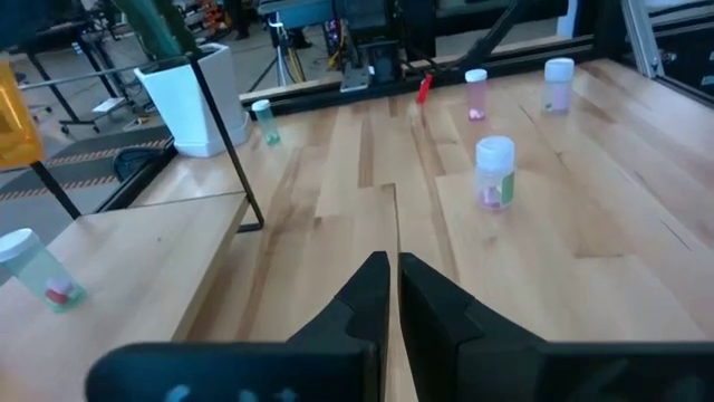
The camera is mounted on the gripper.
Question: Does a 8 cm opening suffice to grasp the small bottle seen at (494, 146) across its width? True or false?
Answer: True

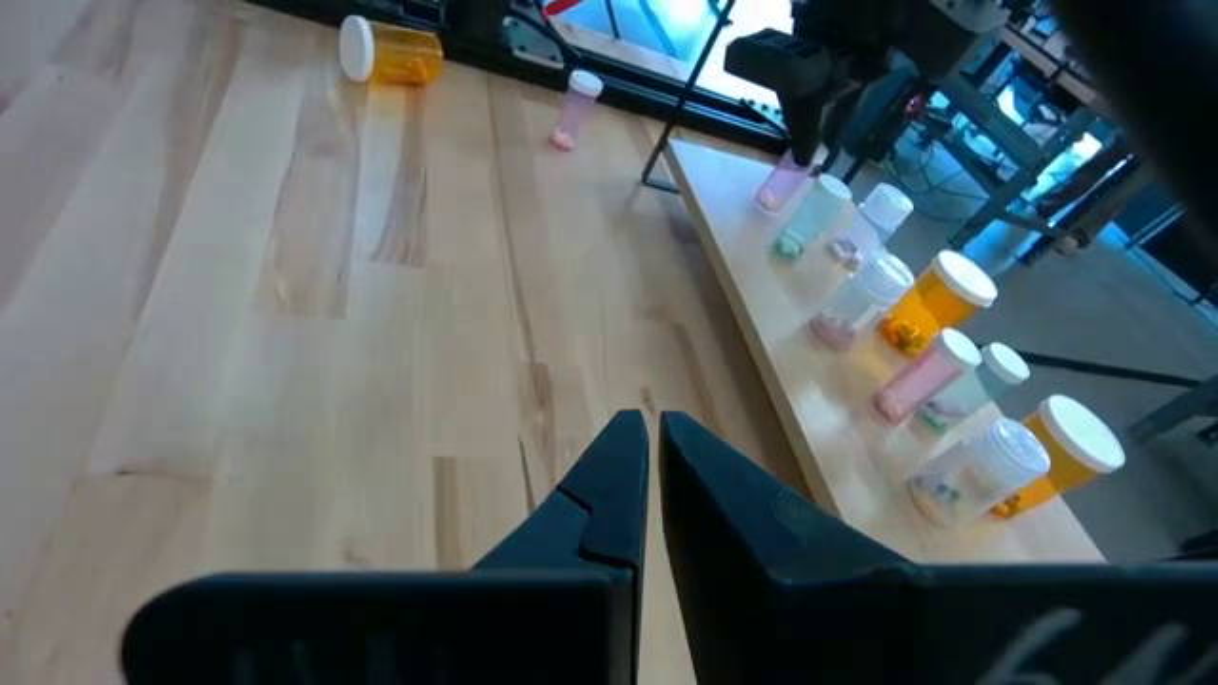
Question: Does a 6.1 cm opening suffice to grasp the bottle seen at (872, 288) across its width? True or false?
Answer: True

